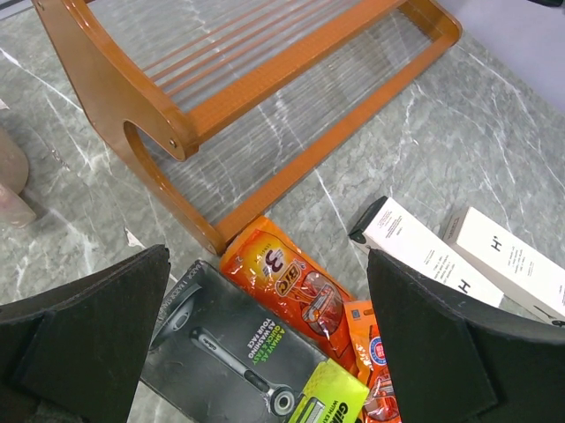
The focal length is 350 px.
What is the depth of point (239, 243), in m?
0.334
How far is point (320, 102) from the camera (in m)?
0.443
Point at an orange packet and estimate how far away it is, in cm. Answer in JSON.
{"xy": [263, 262], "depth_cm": 33.1}
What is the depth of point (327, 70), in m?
0.464
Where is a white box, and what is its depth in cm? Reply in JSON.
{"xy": [387, 228], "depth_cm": 36.4}
